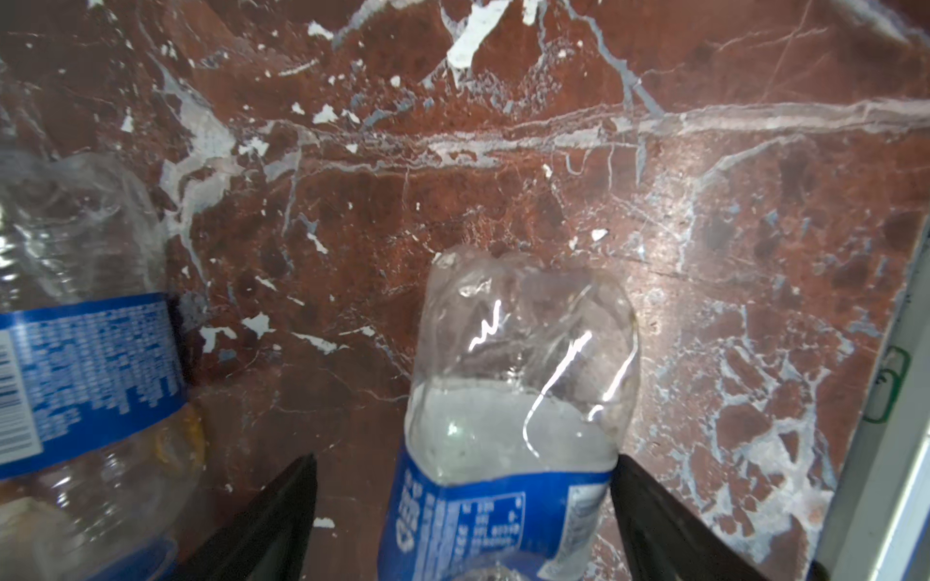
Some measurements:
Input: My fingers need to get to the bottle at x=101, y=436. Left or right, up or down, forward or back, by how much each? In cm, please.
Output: That's 10.7 cm left, 0.7 cm up and 0.8 cm forward.
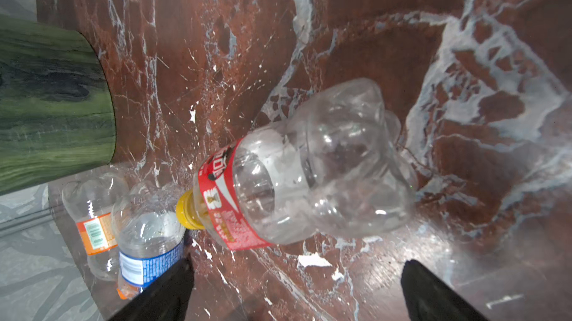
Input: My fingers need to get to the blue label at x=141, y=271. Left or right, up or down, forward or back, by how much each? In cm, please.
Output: That's 14.1 cm left, 9.9 cm down and 6.9 cm forward.
